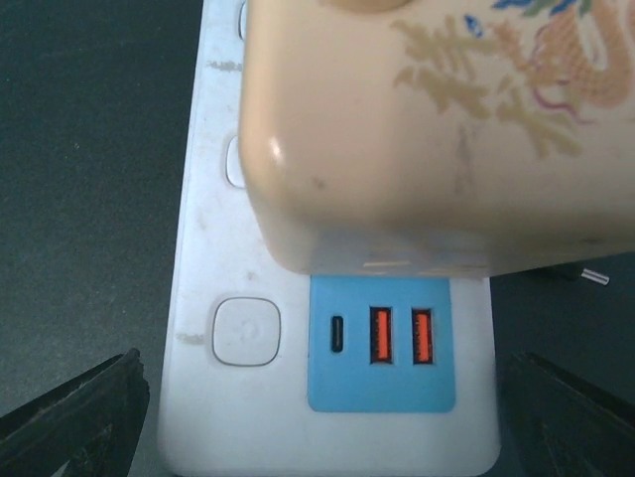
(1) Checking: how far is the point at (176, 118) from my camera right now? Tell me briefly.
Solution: Seen from the camera, the point at (176, 118) lies at a depth of 13.3 centimeters.
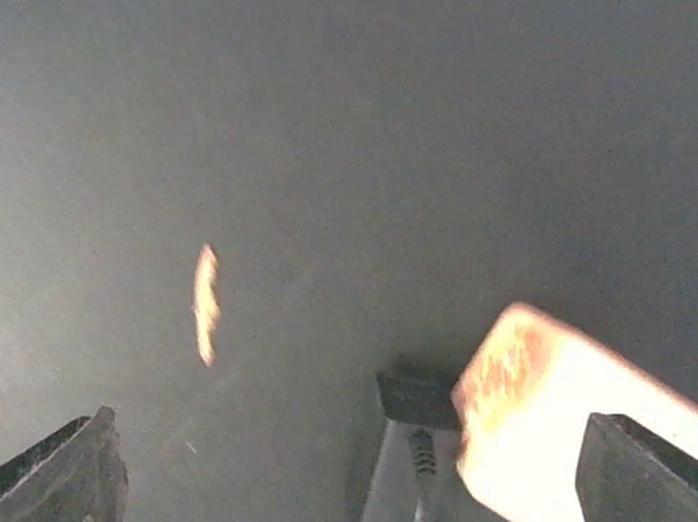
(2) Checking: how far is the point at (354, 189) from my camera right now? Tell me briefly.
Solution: Seen from the camera, the point at (354, 189) lies at a depth of 23.1 centimeters.
